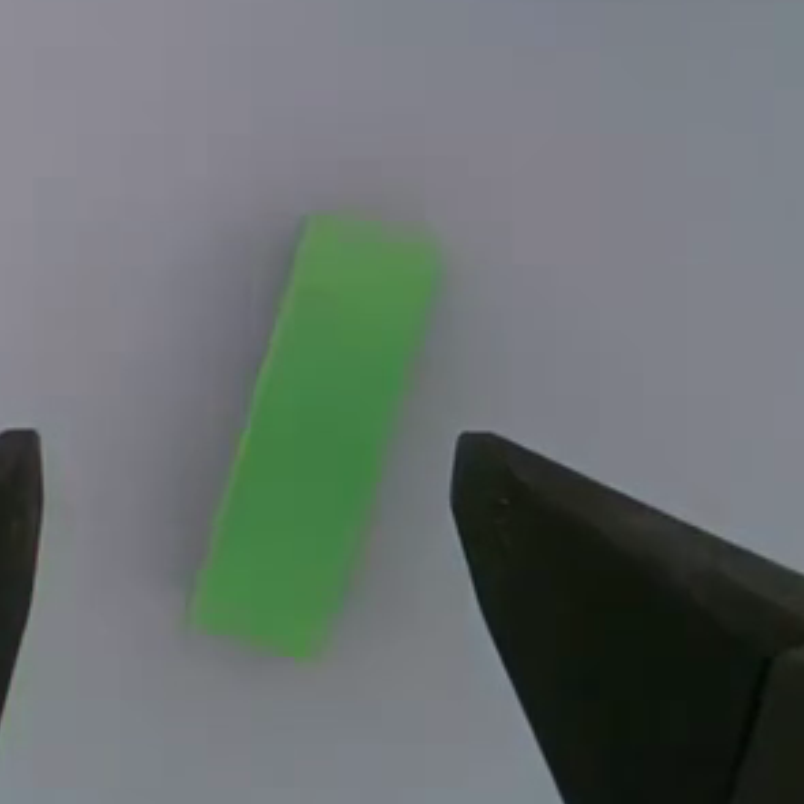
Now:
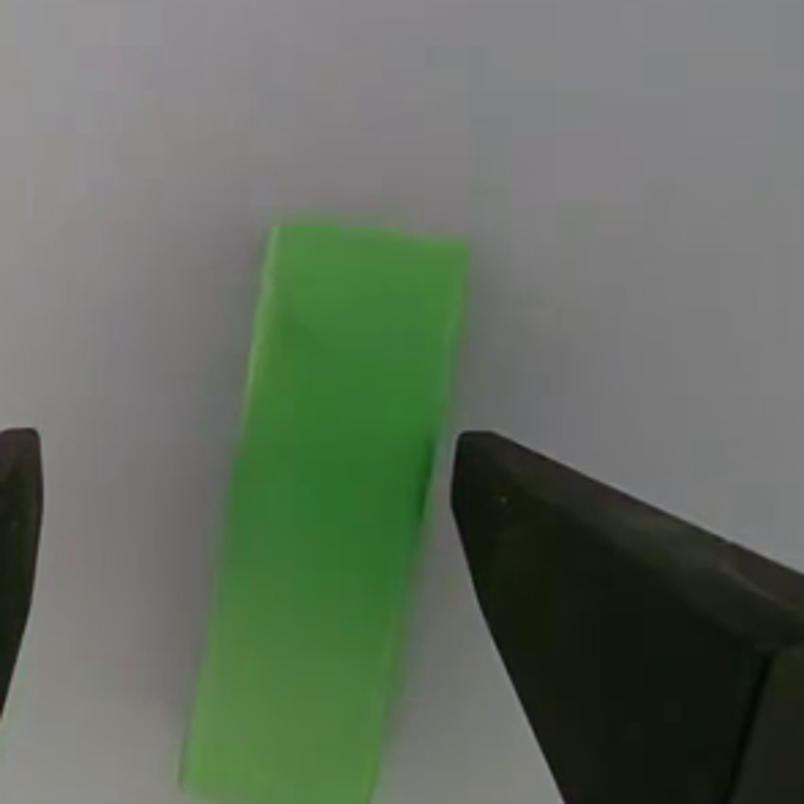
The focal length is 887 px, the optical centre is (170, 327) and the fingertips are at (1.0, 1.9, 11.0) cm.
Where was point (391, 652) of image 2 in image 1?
[367, 538]
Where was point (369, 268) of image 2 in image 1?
[367, 265]
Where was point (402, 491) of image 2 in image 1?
[382, 440]
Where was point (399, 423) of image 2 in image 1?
[383, 388]
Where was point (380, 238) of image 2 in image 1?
[377, 244]
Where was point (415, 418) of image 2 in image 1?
[394, 377]
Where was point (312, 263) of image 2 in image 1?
[327, 255]
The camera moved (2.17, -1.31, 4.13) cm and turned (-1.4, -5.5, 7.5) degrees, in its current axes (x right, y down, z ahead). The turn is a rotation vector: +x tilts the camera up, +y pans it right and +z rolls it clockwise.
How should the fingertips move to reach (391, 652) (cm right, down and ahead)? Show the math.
Match in image 1: (367, 538)
Lens distortion: small
Without the rotation = (367, 538) rotated by (1.4, 5.5, -7.5) degrees = (482, 487)
Disparity in y = 487 − 652 = -165 px
Pixels from centre = 487 − 327 = 160 px
Depth = (focal length × move down − pixels from centre × move ahead) / disparity = (887 × (-1.31) − 160 × 4.13) / (-165) = (-1161.97 − 660.8) / (-165) = -1822.77 / (-165) = 11.0 cm
Right of the camera = (x − centre x) × depth / focal length = (391 − 170) × 11.0 / 887 = 2.7 cm
Down from the camera = (y − centre y) × depth / focal length = (652 − 327) × 11.0 / 887 = 4.0 cm
From the fingertips = (right, down, depth) − fingertips = (2.7, 4.0, 11.0) − (1.0, 1.9, 11.0) = (1.7, 2.1, 0.0) cm
Would closing now pinch that exact spot? no
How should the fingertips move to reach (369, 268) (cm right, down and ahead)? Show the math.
Match in image 1: (367, 265)
Lens distortion: small
Without the rotation = (367, 265) rotated by (1.4, 5.5, -7.5) degrees = (447, 210)
Disparity in x = 447 − 369 = 78 px
Pixels from centre = 447 − 170 = 277 px
Depth = (focal length × move right − pixels from centre × move ahead) / disparity = (887 × 2.17 − 277 × 4.13) / 78 = (1924.79 − 1144.01) / 78 = 780.78 / 78 = 10.0 cm
Right of the camera = (x − centre x) × depth / focal length = (369 − 170) × 10.0 / 887 = 2.2 cm
Down from the camera = (y − centre y) × depth / focal length = (268 − 327) × 10.0 / 887 = -0.7 cm
From the fingertips = (right, down, depth) − fingertips = (2.2, -0.7, 10.0) − (1.0, 1.9, 11.0) = (1.2, -2.6, -1.0) cm
Would closing now pinch that exact spot? no
